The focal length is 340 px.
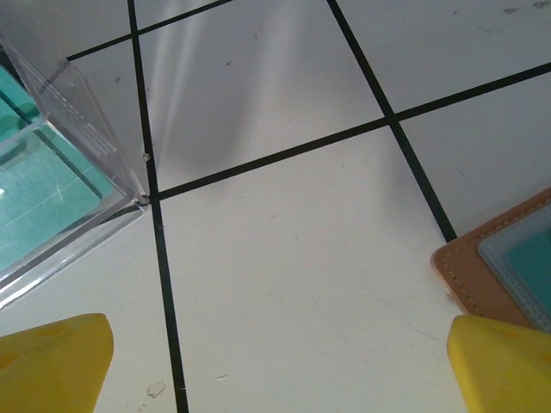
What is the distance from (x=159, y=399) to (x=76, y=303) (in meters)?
0.05

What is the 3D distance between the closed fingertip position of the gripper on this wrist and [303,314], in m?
0.02

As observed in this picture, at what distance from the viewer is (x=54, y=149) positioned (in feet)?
0.38

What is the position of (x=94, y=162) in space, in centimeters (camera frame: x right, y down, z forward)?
(-6.6, -1.7, 12.5)

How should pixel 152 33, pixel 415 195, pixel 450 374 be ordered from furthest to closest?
pixel 152 33, pixel 415 195, pixel 450 374

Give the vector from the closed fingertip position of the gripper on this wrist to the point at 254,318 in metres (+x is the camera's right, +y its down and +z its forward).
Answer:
(-0.008, 0.003, 0.021)

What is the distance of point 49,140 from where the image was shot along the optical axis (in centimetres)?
11.1

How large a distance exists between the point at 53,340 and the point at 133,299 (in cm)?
5.1

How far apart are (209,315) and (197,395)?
0.082 ft

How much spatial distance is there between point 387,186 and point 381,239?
2.0 centimetres

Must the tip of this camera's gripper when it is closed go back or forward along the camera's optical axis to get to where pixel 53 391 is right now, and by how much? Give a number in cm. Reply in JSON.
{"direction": "back", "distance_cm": 2.2}

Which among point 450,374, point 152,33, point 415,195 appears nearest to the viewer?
point 450,374

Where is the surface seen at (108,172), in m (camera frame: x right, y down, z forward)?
(-0.064, -0.014, 0.130)

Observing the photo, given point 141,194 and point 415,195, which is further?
point 141,194

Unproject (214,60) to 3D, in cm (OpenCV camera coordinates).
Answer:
(-2.8, -7.0, 16.1)

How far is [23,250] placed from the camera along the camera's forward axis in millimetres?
129

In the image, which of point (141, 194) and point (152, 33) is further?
point (152, 33)

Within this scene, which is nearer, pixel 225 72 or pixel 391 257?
pixel 391 257

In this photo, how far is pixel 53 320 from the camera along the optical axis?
128 millimetres

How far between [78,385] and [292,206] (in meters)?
0.08

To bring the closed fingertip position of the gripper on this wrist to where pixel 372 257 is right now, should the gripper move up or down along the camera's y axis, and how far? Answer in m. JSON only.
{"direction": "up", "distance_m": 0.018}

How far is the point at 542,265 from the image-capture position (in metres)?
0.10

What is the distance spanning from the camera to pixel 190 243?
12.9 cm

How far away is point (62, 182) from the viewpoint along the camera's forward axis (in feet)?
0.40

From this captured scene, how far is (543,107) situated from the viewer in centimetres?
12.2

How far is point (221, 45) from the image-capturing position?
0.539ft

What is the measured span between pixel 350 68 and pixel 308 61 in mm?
19
